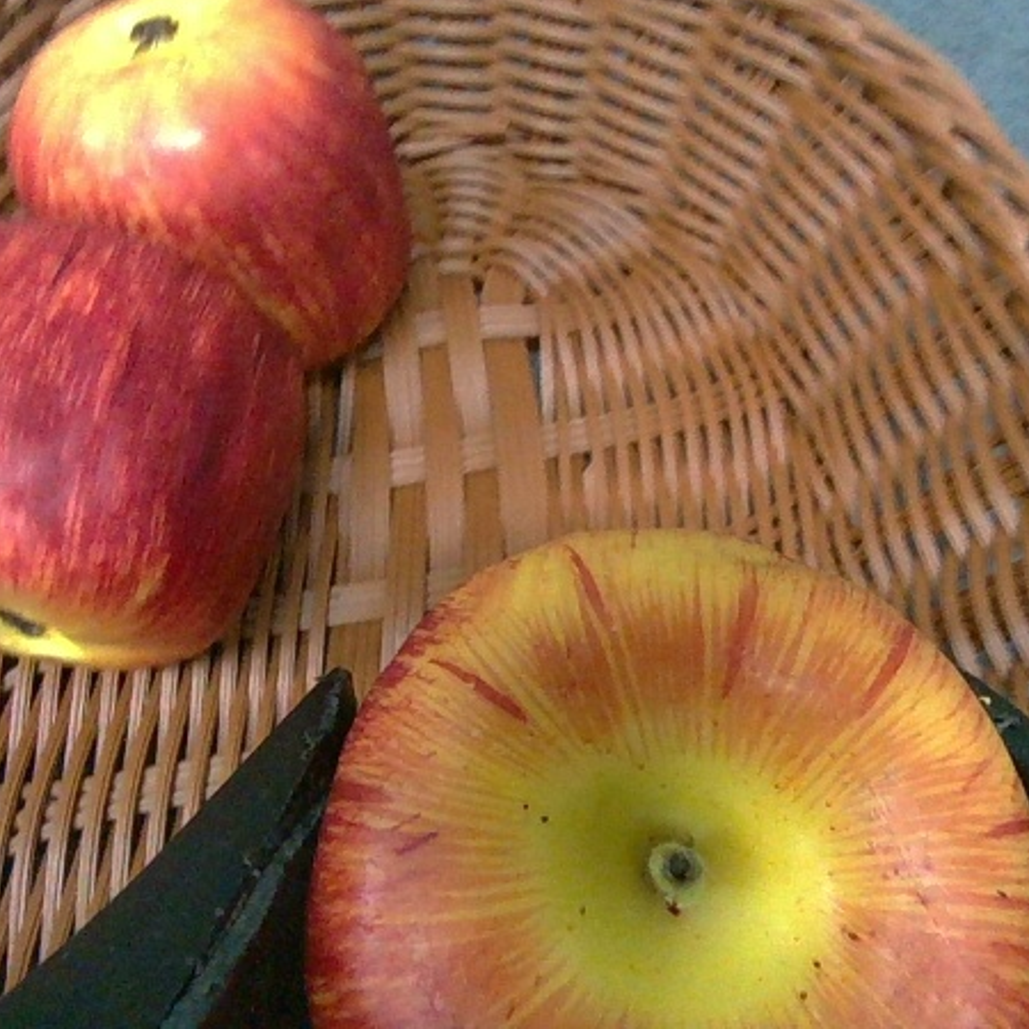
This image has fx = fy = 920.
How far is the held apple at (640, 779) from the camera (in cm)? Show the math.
Real size ≈ 5.5 cm
Endpoints: (337, 779), (1018, 779)
Size in pixels = 1018 - 337 = 681 px
Depth = focal length × real size / size in pixels = 920 × 5.5 / 681 = 7.4 cm
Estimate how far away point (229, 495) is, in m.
0.139
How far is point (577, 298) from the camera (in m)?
0.213
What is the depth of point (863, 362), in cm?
18.7
